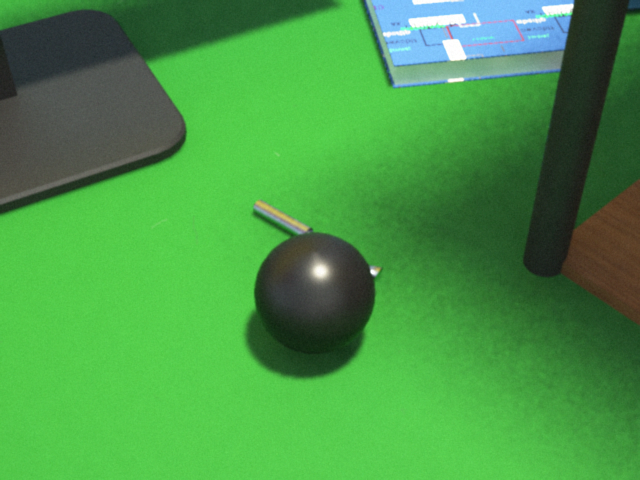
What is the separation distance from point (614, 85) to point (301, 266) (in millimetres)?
289

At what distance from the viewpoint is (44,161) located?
0.552m

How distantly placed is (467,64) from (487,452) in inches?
10.91

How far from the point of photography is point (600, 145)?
57.2 centimetres

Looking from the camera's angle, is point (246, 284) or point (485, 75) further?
point (485, 75)

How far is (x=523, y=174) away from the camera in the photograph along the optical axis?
21.82 inches

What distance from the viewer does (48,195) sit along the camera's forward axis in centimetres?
54.1

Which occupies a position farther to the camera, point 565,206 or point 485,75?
point 485,75

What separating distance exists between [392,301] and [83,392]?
6.14 inches

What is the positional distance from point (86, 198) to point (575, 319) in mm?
272

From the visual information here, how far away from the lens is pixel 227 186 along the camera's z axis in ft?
1.804

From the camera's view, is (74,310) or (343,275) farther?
(74,310)

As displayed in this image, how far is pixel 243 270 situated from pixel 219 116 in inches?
5.18

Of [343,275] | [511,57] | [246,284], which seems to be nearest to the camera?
[343,275]

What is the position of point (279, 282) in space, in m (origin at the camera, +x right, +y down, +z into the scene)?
(-0.018, 0.019, 0.431)

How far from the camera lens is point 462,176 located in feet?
1.816

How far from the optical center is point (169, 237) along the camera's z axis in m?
0.521

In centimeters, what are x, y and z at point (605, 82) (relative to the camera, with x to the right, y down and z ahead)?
(12.2, -6.7, 41.5)

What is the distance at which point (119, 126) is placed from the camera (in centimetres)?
57.3

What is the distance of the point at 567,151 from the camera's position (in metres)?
0.439

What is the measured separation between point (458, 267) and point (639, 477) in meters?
0.140

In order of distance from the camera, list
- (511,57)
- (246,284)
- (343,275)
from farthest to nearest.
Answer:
(511,57)
(246,284)
(343,275)

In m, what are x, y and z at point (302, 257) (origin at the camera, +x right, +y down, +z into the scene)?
(-0.008, 0.008, 0.432)
